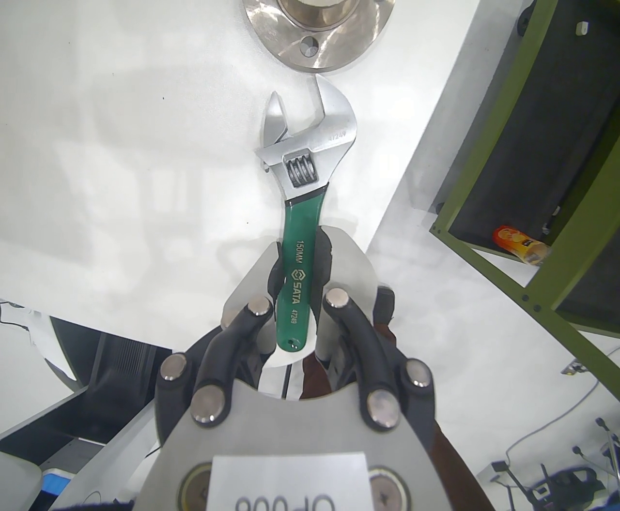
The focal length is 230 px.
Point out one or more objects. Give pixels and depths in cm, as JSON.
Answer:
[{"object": "polished metal flange", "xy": [314, 29], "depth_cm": 8.0}, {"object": "adjustable wrench", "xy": [305, 154], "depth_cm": 10.1}]

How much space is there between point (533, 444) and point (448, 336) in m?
1.61

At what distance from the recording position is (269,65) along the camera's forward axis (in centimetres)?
9.2

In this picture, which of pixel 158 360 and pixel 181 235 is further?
pixel 158 360

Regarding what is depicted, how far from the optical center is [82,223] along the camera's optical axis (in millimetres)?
129

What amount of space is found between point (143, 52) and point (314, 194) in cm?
9.4

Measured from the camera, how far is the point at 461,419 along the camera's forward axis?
1.29 meters

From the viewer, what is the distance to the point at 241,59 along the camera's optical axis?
0.09 m

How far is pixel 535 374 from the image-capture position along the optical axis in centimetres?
113.2

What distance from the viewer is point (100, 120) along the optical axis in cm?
10.4

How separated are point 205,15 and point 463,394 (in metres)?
1.70

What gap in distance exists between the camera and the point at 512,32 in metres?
0.51

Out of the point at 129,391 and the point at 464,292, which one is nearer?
the point at 129,391

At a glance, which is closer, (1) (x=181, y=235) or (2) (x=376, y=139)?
(2) (x=376, y=139)

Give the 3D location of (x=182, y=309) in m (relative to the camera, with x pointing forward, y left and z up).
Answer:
(0.154, 0.078, -0.040)

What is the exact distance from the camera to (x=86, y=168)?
0.12 metres

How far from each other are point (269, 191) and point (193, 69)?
60 millimetres

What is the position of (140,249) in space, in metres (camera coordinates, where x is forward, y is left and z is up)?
(0.136, 0.093, -0.001)
